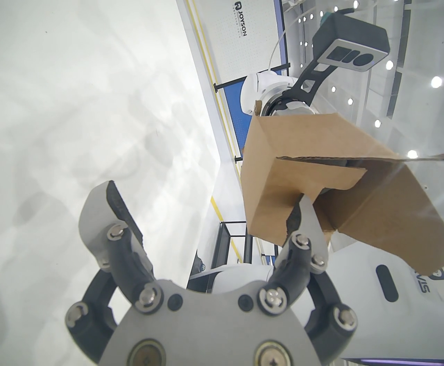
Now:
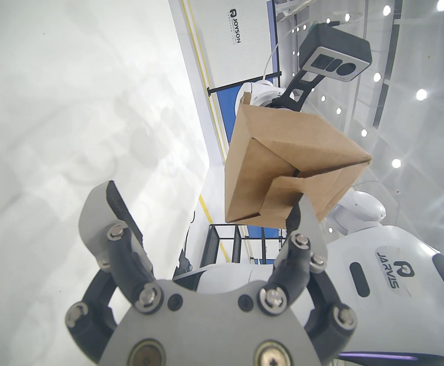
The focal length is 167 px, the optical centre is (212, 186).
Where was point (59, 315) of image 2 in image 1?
hidden
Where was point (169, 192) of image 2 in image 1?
[183, 191]
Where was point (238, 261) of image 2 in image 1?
[250, 260]
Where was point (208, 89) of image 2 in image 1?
[215, 85]
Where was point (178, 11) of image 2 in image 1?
[182, 7]
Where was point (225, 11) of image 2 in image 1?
[230, 4]
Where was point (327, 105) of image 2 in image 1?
[338, 96]
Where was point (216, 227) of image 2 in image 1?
[227, 225]
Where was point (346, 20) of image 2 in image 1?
[354, 7]
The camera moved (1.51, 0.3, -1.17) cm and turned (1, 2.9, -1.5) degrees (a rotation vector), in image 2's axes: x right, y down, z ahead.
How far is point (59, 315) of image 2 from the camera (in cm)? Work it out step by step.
In image 1: hidden, so can't triangulate
Estimated depth ≈ 15.9 cm
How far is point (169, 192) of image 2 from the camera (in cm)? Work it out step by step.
In image 1: (183, 191)
Lens distortion: small
With the camera's turn undone = (183, 191) rotated by (-1, -2.9, 1.5) degrees = (174, 193)
Shift in x = 174 - 169 = 5 px, too small to triangulate
Estimated depth ≈ 40.9 cm
